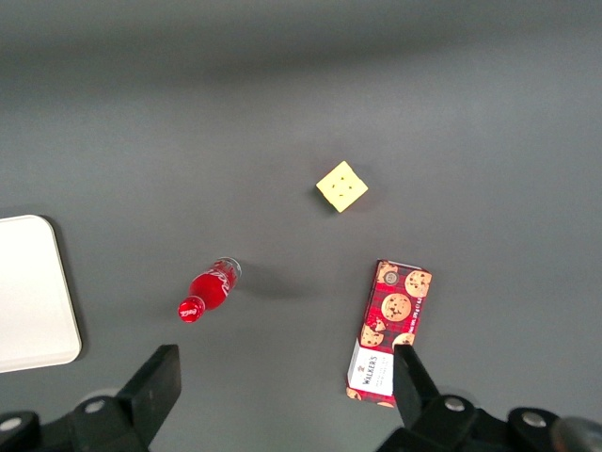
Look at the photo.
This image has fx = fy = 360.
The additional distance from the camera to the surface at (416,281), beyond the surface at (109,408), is 19 in.
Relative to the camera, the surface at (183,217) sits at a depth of 24 in.
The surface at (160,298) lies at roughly 25 in from the camera.
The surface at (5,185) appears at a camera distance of 24 in.
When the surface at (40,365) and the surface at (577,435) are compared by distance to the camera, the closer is the surface at (577,435).
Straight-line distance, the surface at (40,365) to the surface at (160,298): 10 in.
